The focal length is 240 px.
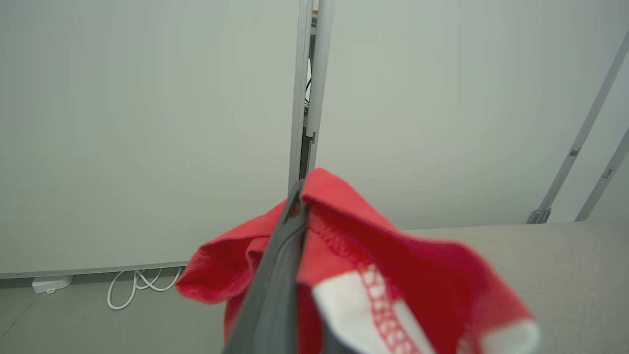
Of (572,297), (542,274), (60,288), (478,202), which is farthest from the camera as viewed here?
(478,202)

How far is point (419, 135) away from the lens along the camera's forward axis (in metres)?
0.725

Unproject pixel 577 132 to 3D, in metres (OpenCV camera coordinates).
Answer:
(1.029, -0.164, 0.873)

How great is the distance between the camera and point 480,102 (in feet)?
2.352

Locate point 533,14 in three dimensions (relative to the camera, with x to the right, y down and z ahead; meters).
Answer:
(0.613, -0.444, 0.623)

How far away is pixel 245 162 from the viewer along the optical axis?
2.125ft

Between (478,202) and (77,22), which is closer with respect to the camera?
(77,22)

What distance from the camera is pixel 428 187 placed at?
2.730 feet

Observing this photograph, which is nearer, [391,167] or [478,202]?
[391,167]

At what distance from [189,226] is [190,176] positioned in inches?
6.52

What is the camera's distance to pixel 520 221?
1055 mm

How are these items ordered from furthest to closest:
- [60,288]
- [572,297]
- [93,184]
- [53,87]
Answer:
[60,288], [93,184], [53,87], [572,297]

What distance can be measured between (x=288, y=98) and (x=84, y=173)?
0.531 m

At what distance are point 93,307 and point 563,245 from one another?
1240 millimetres

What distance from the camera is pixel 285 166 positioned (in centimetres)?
67.9

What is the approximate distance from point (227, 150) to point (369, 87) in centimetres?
40.4

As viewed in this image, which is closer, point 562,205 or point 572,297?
point 572,297

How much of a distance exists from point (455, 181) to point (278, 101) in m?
0.674

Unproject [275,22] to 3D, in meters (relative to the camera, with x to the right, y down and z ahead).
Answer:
(-0.080, -0.333, 0.520)

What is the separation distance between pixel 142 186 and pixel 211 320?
0.411 m

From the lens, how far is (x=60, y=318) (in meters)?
0.606

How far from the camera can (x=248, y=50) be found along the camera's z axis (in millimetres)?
532

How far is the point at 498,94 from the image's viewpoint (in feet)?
2.358
